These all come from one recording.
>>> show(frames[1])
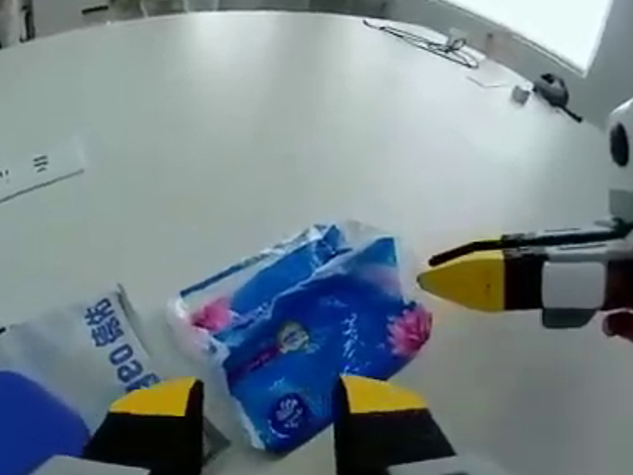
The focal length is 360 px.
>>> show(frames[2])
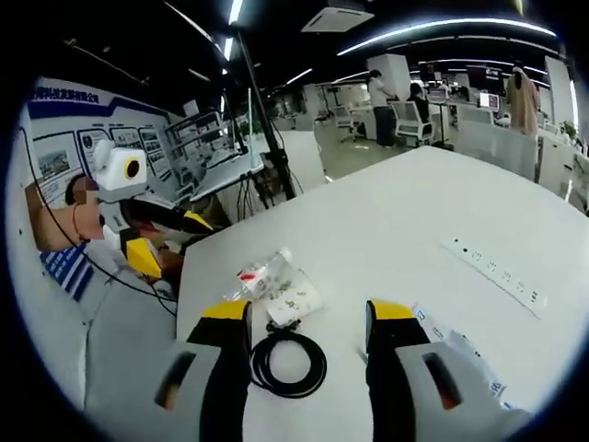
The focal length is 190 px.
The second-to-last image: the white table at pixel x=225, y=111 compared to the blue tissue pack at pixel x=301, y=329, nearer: the blue tissue pack
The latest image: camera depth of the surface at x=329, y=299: 30.5 cm
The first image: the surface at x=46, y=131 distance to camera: 27.7 cm
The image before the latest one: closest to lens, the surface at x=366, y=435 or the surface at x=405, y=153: the surface at x=366, y=435
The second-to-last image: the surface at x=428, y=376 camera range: 19.7 cm
